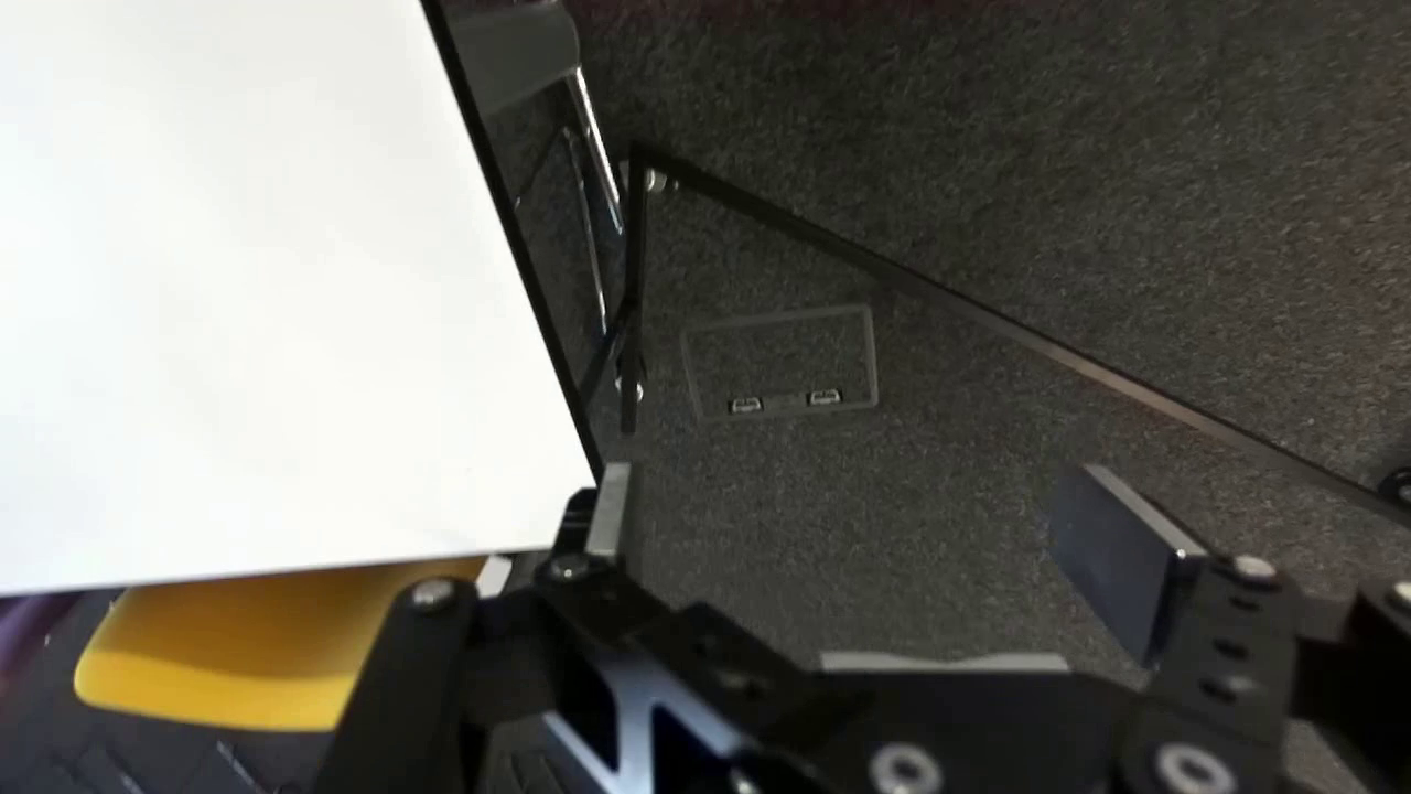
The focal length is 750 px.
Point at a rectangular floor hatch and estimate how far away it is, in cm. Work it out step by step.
Pixel: (782, 357)
Opposite edges: (686, 375), (876, 354)
Span in pixels = √((876 - 686)² + (375 - 354)²) = 191 px
Real span ≈ 34.8 cm
Depth = focal length · real span / span in pixels = 750 · 34.8 / 191 = 136.6 cm
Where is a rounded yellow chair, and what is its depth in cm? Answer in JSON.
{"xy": [208, 663], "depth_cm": 86.3}
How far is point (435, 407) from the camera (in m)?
0.598
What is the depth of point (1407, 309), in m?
1.195
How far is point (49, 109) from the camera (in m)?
0.506
